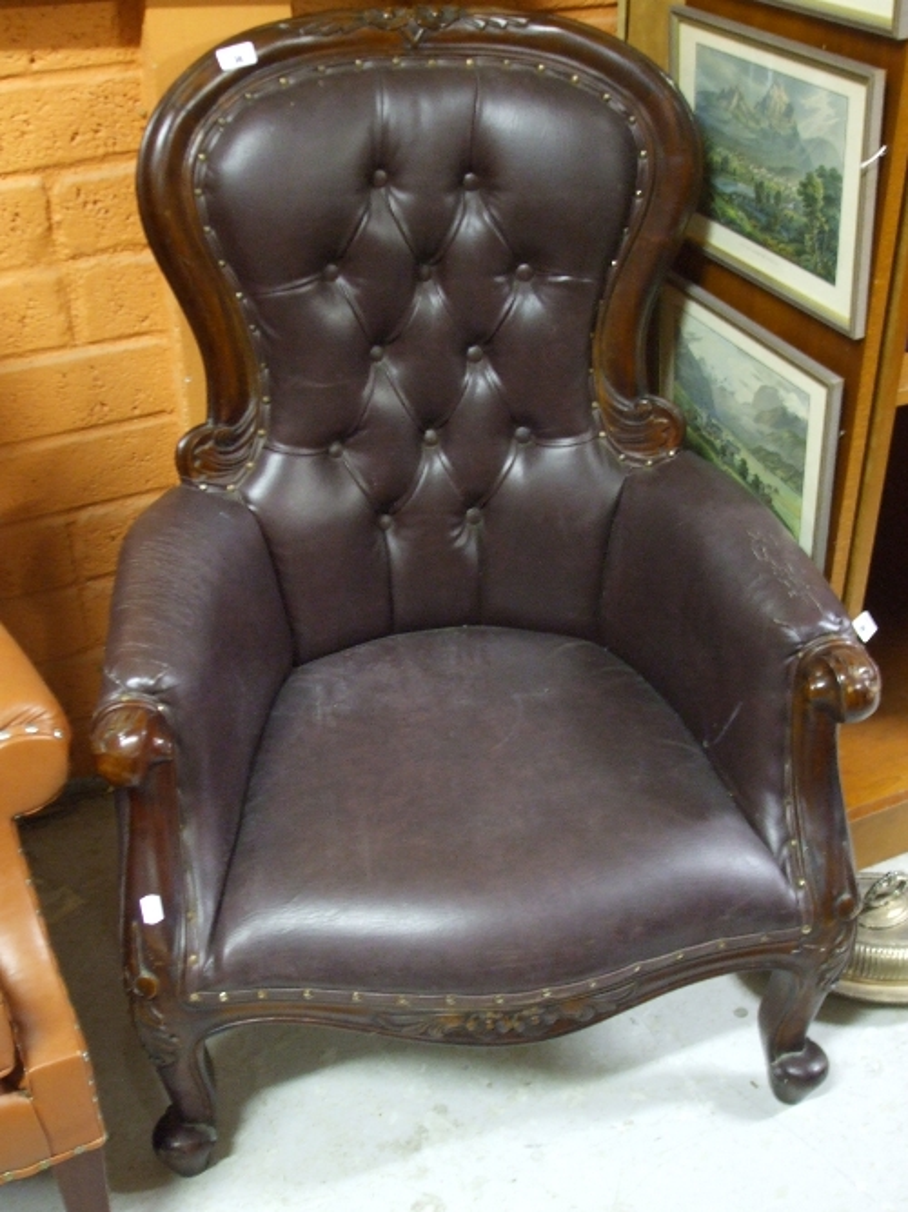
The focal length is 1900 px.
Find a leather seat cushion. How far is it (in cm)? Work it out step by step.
Pixel: (478, 824)
Endpoints: (238, 834), (740, 813)
Span in the image = √((740 − 238)² + (834 − 813)²) = 502 px
Physical span ≈ 48.0 cm
Distance = focal length × physical span ÷ span in the image = 1900 × 48.0 ÷ 502 = 181.7 cm
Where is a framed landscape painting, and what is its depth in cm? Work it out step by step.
Pixel: (785, 160)
Endpoints: (730, 22), (850, 335)
Span in the image = √((850 − 730)² + (335 − 22)²) = 335 px
Physical span ≈ 33.9 cm
Distance = focal length × physical span ÷ span in the image = 1900 × 33.9 ÷ 335 = 192.3 cm
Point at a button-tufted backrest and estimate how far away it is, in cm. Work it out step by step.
Pixel: (422, 329)
Endpoints: (416, 40), (444, 624)
Span in the image = √((444 − 416)² + (624 − 40)²) = 585 px
Physical span ≈ 62.0 cm
Distance = focal length × physical span ÷ span in the image = 1900 × 62.0 ÷ 585 = 201.4 cm
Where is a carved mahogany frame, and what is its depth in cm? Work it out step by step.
Pixel: (422, 40)
Endpoints: (149, 231), (694, 182)
Span in the image = √((694 − 149)² + (231 − 182)²) = 547 px
Physical span ≈ 56.7 cm
Distance = focal length × physical span ÷ span in the image = 1900 × 56.7 ÷ 547 = 196.9 cm
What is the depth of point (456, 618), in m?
2.144
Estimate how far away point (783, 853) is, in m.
1.813
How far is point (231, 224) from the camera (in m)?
1.927
